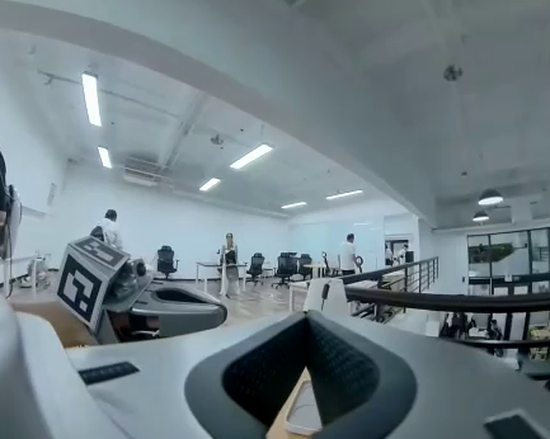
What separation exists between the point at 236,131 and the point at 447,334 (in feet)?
26.169

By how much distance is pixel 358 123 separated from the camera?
175.3cm

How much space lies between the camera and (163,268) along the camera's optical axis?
17.166ft

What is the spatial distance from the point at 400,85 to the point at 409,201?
6.108 ft

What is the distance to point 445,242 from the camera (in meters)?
4.816

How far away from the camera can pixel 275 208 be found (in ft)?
22.112

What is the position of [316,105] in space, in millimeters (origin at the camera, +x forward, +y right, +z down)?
(1353, 309, -909)

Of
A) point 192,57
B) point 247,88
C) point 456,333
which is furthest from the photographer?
point 456,333

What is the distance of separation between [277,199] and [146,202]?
412.5cm

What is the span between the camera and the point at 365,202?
5.230 metres

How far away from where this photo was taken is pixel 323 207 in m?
6.046

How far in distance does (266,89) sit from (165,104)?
8.161 feet

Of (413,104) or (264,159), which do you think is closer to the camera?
(413,104)

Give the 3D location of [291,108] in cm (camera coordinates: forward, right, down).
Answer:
(118.1, 9.2, -75.4)

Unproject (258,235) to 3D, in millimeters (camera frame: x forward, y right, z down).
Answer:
(7050, -609, 581)

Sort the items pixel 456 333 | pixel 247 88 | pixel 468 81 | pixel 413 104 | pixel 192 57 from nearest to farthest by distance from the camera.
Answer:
1. pixel 192 57
2. pixel 247 88
3. pixel 468 81
4. pixel 413 104
5. pixel 456 333

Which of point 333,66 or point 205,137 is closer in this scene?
point 333,66

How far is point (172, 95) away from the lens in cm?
243.5

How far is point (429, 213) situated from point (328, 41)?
459.6 centimetres

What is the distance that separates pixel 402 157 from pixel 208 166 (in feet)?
15.628

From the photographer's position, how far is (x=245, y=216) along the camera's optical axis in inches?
272.26

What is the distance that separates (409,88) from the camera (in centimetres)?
183.5

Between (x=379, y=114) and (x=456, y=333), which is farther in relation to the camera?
(x=456, y=333)
